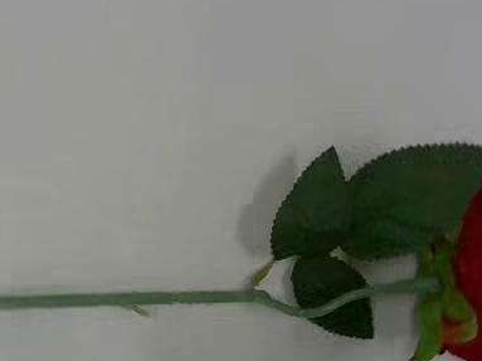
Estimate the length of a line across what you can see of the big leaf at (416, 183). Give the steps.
True size ≈ 4.3 cm
Edge pixels: (414, 146), (421, 246)
Size in the image = √((421 - 414)² + (246 - 146)²) = 100 px
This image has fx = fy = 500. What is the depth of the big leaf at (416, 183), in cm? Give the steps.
Distance from the camera = focal length × true size / size in the image = 500 × 4.3 / 100 = 21.5 cm
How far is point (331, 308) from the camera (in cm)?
23.5
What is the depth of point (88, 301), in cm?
23.1
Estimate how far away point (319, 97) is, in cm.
23.2
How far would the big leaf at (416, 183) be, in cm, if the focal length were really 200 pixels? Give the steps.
Distance from the camera = focal length × true size / size in the image = 200 × 4.3 / 100 = 8.6 cm
